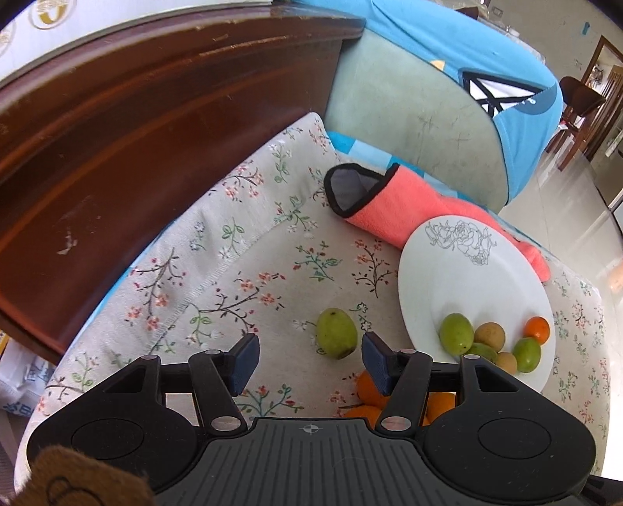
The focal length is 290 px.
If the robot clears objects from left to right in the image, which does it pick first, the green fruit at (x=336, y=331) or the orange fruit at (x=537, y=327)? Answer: The green fruit
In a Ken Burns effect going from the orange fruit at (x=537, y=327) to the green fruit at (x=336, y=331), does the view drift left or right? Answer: Left
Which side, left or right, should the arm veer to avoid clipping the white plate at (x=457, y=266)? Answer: Left
